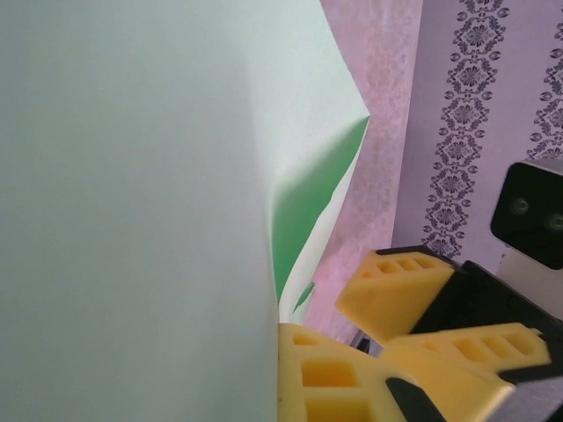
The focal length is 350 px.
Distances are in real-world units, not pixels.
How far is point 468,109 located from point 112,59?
60.6cm

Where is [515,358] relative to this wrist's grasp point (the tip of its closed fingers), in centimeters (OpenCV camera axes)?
(7.6, 1.2, 1.6)

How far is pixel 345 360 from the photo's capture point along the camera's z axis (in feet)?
0.231

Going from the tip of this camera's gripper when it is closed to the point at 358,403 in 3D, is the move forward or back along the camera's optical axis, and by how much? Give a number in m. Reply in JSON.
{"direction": "back", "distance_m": 0.036}

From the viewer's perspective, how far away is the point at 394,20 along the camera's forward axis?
0.367 metres

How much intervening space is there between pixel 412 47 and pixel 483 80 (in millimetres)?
173

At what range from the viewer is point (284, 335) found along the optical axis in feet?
0.267

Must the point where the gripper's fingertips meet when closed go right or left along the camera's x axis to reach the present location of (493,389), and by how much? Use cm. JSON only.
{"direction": "right", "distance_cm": 6.1}

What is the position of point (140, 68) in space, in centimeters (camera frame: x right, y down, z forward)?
(-4.7, -5.0, 11.8)

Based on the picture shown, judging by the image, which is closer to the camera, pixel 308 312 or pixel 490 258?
pixel 308 312

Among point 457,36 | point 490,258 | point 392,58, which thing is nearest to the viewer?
point 392,58

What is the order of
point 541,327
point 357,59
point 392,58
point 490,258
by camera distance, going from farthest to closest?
point 490,258 > point 392,58 > point 357,59 > point 541,327

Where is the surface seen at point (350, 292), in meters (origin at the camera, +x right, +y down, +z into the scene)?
(0.032, 0.033, 0.147)

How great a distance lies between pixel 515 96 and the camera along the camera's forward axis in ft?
1.759

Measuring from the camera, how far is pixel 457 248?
63.2 centimetres

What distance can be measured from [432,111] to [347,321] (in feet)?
1.316

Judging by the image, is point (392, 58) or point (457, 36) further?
point (457, 36)

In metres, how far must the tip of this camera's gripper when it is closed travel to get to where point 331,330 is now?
0.288

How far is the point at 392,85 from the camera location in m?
0.409

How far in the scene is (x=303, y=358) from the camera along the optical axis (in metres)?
0.071

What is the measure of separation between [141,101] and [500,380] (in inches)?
5.67

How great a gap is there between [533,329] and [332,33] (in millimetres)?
201

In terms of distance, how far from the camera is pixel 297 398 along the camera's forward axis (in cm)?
5.7

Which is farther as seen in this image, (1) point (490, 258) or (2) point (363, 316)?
(1) point (490, 258)

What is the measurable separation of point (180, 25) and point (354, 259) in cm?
31.8

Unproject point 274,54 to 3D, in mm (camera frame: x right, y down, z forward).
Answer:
(0, -84, 182)

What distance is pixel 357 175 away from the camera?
0.346 meters
